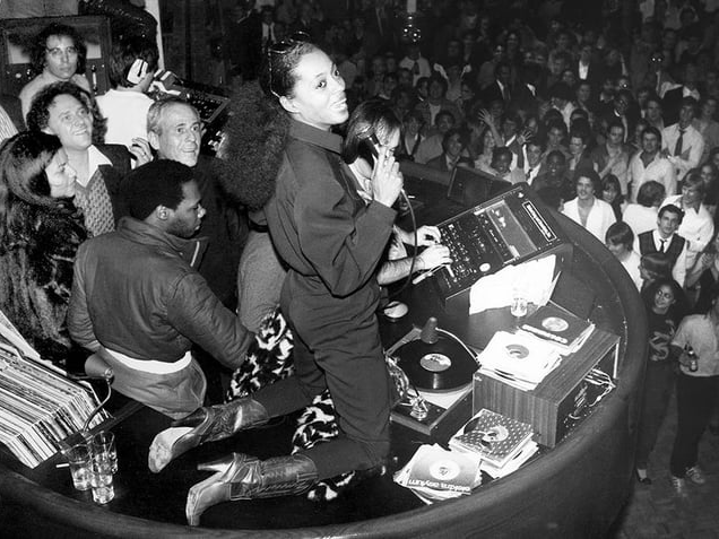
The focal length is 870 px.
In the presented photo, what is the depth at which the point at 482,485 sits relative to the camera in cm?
281

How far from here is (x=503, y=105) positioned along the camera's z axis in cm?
736

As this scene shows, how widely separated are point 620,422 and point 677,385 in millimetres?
2329

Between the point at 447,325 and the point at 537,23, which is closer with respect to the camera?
the point at 447,325

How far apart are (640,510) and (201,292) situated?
11.2 ft

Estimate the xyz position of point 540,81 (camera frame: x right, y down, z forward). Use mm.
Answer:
(1700, -1758, 8112)

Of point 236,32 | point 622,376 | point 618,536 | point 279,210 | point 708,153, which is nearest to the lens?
point 279,210

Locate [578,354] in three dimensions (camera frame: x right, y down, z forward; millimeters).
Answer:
(799, 310, 3157)

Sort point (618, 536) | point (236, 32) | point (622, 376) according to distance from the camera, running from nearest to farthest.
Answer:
point (622, 376), point (618, 536), point (236, 32)

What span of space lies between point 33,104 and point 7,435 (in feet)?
6.06

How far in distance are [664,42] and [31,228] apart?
7194mm

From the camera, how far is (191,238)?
3.64 metres

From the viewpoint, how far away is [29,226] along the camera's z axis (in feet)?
11.2

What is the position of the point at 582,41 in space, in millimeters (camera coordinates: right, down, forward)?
(2242, -2293, 8677)

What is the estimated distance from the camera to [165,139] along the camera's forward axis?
412 centimetres

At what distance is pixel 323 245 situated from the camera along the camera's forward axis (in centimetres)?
262

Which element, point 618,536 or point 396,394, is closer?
point 396,394

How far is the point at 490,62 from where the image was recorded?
8.57 m

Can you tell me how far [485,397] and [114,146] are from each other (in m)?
2.37

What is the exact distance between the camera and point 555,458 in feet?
9.17

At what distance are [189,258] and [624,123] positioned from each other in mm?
4733

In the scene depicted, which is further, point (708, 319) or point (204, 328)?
point (708, 319)

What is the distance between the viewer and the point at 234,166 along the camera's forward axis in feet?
8.93
